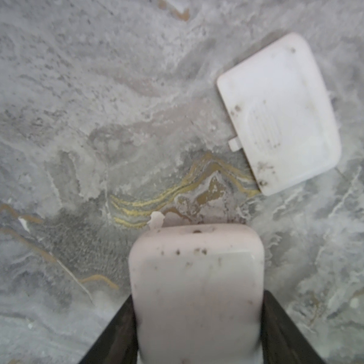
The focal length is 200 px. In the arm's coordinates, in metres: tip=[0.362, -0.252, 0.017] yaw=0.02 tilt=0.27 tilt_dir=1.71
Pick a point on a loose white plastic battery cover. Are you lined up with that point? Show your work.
Loose white plastic battery cover: pixel (279, 113)
Going straight down, the gripper lands at: (196, 305)
Offset right in the picture ≈ 0.032 m
Offset up in the picture ≈ 0.078 m
Picture right, in the arm's axes = (cos(yaw), sin(yaw)) = (cos(0.02), sin(0.02)) = (1.000, 0.020)
Picture up, in the arm's axes = (-sin(yaw), cos(yaw)) = (-0.020, 1.000)
Move = offset right × picture right + offset up × picture up = 0.032 × (1.000, 0.020) + 0.078 × (-0.020, 1.000) = (0.030, 0.079) m
Target = tip + move = (0.362, -0.252) + (0.030, 0.079) = (0.392, -0.173) m
Distance to move = √(0.030² + 0.079²) = 0.085 m
Lined up (within 0.02 m)? 0.085 ≥ 0.02, so no
